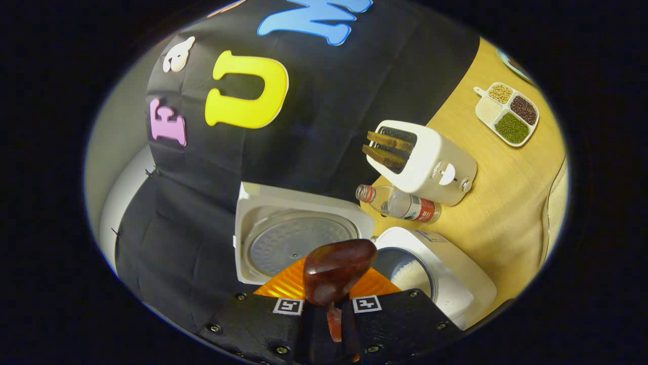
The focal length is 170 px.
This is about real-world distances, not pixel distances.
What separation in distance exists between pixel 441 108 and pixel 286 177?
625mm

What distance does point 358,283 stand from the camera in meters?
0.088

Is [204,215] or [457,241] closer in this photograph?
[457,241]

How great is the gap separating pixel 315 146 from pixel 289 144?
0.091 metres

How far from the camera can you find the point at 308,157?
58.1 centimetres

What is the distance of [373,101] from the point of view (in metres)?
0.418

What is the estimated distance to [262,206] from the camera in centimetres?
17.7

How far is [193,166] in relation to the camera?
60.5 cm

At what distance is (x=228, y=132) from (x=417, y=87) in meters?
0.676

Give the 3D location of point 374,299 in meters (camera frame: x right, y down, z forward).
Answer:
(0.027, 0.069, 0.065)

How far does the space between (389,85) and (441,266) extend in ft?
1.667

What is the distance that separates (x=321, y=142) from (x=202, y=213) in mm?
827

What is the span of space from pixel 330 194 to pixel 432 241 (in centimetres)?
49.9

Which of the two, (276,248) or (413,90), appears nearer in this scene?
(276,248)

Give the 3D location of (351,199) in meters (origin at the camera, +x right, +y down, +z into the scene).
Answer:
(0.111, 0.065, 0.689)

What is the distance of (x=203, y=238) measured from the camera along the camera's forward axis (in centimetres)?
76.8

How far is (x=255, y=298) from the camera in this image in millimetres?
63

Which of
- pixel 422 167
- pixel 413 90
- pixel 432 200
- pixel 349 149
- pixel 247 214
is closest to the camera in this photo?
pixel 247 214

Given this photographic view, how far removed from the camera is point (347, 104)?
1.423ft

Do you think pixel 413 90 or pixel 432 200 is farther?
pixel 413 90

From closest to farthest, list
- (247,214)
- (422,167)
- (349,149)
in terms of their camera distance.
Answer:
(247,214), (422,167), (349,149)

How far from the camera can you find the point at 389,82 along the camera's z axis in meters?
0.363

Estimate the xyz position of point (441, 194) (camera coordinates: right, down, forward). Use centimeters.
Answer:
(20.8, 1.7, 23.8)
